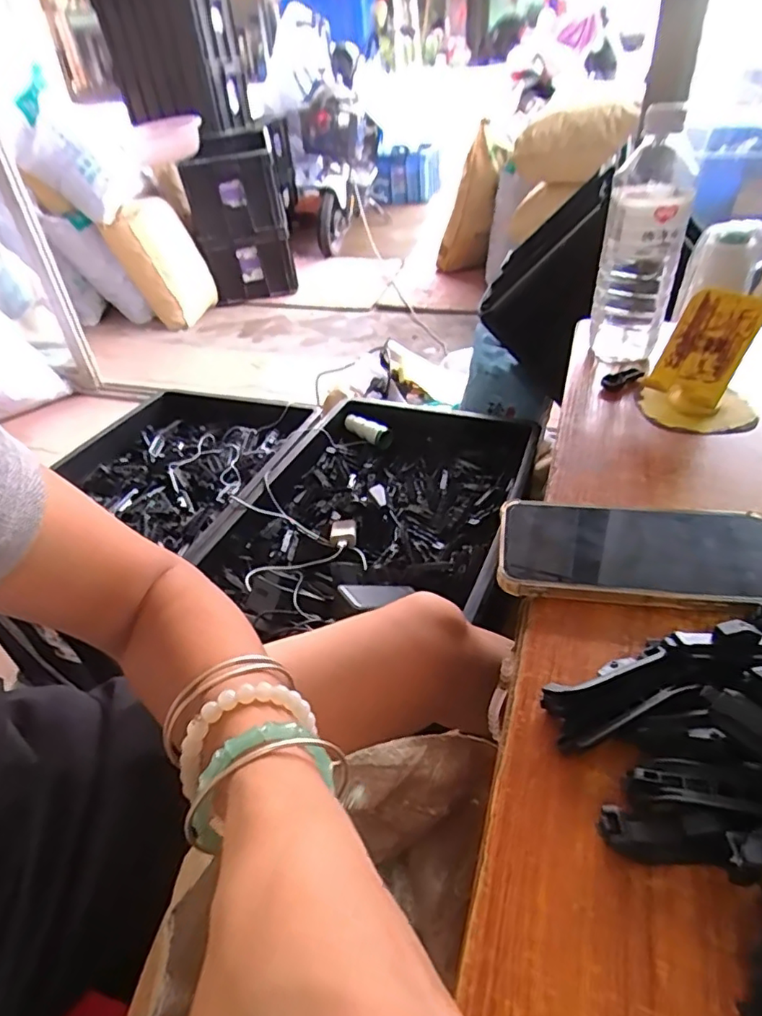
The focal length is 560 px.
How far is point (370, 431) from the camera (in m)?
1.104
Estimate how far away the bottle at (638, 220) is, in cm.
52.6
